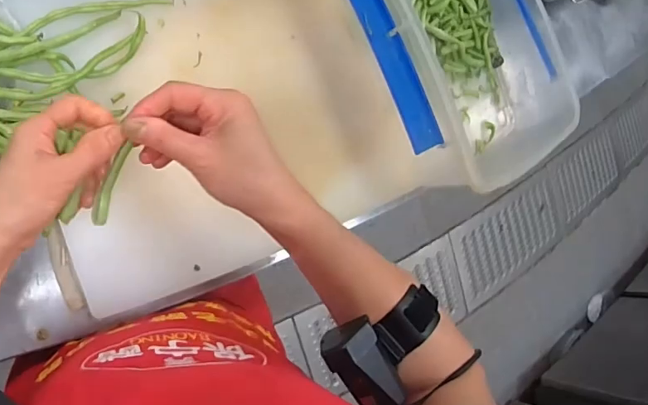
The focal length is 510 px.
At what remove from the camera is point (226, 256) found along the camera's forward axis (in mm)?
495

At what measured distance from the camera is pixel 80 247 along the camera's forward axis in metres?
0.427

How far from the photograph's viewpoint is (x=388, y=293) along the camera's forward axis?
1.183ft

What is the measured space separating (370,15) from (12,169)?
365 mm

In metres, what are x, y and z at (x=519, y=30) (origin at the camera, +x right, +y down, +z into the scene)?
(0.273, -0.205, 0.612)

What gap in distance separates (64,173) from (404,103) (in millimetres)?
334

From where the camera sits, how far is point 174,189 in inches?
17.88

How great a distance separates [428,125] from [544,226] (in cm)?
163.5

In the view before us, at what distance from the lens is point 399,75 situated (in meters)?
0.495

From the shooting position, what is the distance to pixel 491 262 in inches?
69.57

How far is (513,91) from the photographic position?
0.662m

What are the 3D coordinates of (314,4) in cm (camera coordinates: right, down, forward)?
(-0.2, -21.8, 54.3)

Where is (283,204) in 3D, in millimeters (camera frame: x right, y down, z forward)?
(-26, 1, 328)

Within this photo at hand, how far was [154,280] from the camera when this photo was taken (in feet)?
1.503

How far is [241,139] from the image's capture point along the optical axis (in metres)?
0.314
